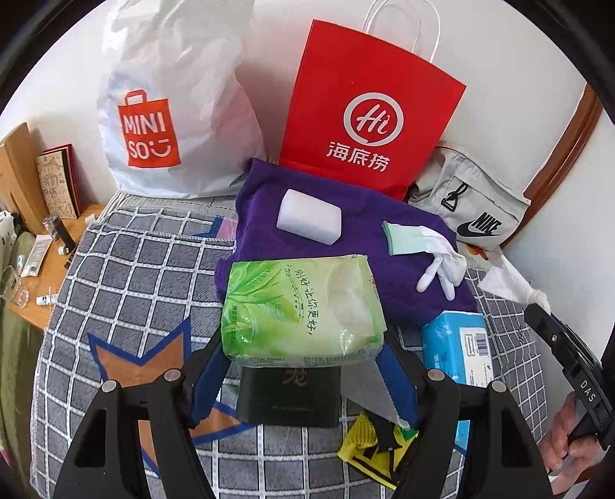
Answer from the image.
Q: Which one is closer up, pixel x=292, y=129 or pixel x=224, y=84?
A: pixel x=224, y=84
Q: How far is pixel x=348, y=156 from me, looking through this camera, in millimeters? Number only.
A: 323
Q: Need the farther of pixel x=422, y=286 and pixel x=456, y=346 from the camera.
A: pixel x=422, y=286
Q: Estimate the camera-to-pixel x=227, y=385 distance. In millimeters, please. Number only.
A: 198
